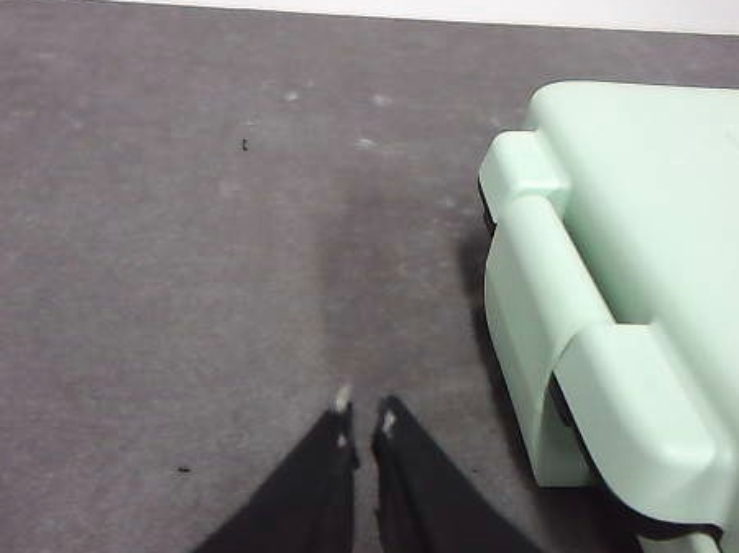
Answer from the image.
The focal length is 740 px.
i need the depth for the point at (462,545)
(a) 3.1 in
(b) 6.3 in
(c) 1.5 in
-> a
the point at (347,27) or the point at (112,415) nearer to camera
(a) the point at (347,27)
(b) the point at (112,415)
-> b
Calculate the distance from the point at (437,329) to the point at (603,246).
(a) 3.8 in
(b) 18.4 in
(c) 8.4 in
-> a
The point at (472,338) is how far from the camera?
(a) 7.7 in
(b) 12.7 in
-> b
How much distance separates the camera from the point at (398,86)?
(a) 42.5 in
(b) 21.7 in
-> b
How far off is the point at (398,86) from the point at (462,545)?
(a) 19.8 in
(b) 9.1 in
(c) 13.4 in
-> a
